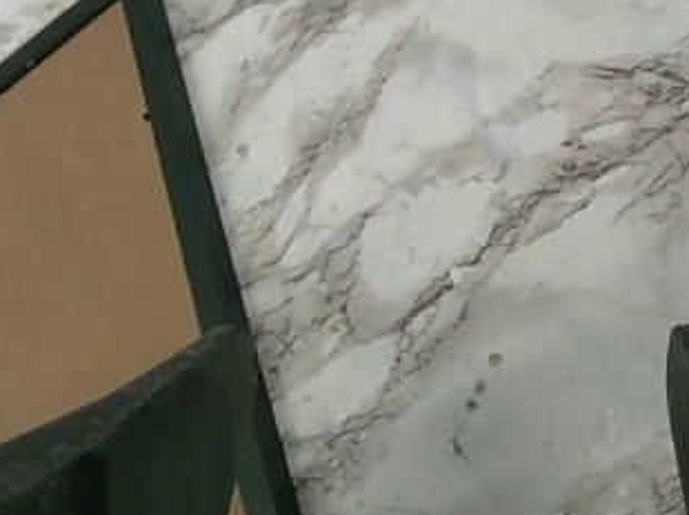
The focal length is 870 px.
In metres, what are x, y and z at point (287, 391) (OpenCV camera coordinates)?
(-0.022, 0.056, 0.374)

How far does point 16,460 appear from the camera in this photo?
0.322 ft

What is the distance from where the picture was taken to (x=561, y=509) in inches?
11.63

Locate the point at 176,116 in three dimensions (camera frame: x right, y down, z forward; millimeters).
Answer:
(-79, -68, 436)

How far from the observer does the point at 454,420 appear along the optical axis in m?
0.326

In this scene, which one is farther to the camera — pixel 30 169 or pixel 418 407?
pixel 30 169

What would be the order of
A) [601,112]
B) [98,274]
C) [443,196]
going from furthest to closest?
[98,274] > [443,196] > [601,112]

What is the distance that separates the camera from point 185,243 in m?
0.410

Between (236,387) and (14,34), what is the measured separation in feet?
1.526

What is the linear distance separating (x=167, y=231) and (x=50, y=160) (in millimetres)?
99

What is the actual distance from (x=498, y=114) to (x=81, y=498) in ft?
0.908

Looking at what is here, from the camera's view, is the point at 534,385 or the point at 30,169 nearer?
the point at 534,385

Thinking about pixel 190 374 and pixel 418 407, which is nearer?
pixel 190 374

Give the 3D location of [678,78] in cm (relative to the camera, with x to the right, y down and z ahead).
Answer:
(12.2, -6.6, 30.3)

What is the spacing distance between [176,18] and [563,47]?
222 mm

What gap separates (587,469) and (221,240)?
19.8 centimetres

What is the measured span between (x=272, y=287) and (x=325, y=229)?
35 mm

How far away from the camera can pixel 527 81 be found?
339mm

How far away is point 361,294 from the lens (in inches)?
14.30

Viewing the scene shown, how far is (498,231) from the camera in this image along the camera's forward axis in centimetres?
33.2

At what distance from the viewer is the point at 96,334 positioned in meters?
0.446

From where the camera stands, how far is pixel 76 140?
18.97 inches

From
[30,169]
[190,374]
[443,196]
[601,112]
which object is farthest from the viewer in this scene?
[30,169]
